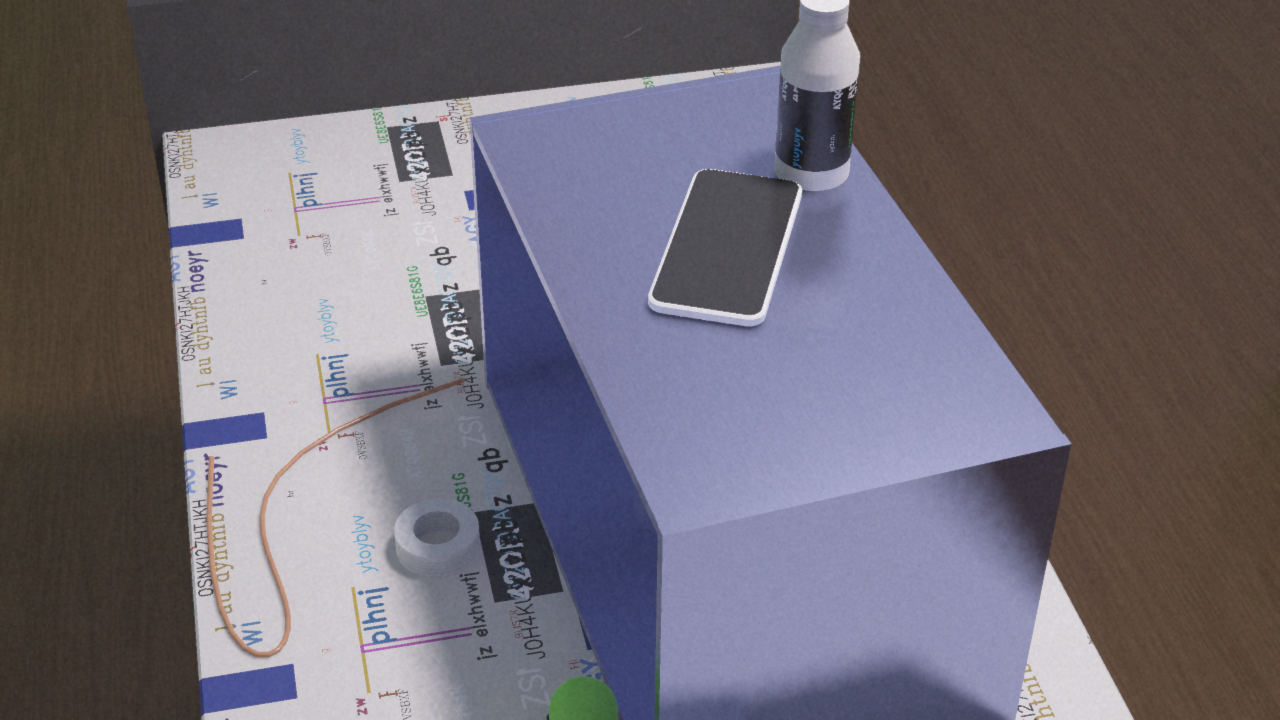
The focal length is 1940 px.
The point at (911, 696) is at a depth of 117 cm.
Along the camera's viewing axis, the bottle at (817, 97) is 121 cm out.
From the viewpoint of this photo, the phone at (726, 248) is 119 cm away.
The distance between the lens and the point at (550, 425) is 142 cm.
